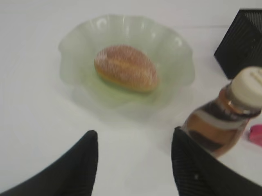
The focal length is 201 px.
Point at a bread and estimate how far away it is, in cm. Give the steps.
Location: (126, 67)
Opposite edges: (97, 54), (157, 80)
Apparent size = √((157 - 97)² + (80 - 54)²) = 65 px
Real size ≈ 10.4 cm
Distance = focal length · real size / apparent size = 201 · 10.4 / 65 = 32.2 cm
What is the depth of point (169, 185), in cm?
26.0
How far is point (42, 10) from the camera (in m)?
0.458
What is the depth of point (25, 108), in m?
0.308
